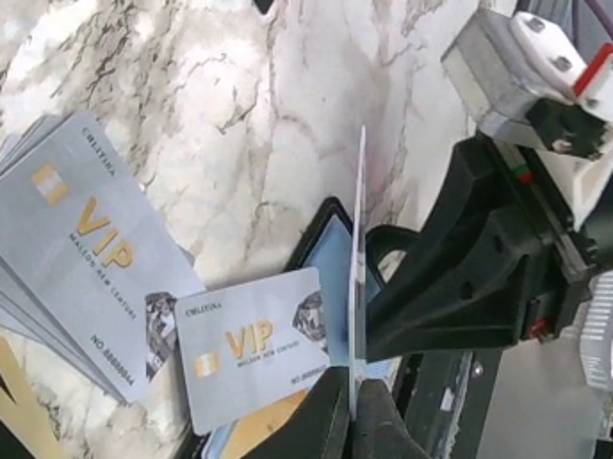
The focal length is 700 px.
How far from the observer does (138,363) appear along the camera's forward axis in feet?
0.83

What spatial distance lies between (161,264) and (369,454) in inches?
7.14

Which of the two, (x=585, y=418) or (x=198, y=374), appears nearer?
(x=198, y=374)

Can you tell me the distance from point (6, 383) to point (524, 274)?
19.0cm

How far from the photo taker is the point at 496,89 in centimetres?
22.4

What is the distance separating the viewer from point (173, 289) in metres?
0.27

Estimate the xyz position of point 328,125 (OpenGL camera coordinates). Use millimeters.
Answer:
(12, 51, -356)

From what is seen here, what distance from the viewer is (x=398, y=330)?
0.32 meters

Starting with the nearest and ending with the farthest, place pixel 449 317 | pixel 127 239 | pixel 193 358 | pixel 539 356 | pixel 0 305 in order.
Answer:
pixel 0 305, pixel 127 239, pixel 193 358, pixel 449 317, pixel 539 356

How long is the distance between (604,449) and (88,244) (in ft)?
2.62

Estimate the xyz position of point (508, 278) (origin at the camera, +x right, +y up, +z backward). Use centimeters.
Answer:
(8.6, -2.1, -29.1)

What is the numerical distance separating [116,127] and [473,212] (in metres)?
0.14

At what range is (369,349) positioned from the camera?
0.34 metres

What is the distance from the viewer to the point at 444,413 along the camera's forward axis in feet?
1.56

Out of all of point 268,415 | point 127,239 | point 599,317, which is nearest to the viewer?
point 127,239

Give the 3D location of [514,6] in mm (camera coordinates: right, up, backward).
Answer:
(167, 178, -565)

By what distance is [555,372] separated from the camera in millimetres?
682

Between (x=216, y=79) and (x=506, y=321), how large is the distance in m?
0.17

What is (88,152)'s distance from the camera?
0.782 ft

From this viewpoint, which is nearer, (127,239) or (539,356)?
(127,239)

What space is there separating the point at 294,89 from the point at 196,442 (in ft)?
0.54

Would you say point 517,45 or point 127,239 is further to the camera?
point 127,239

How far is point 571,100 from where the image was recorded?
0.22m
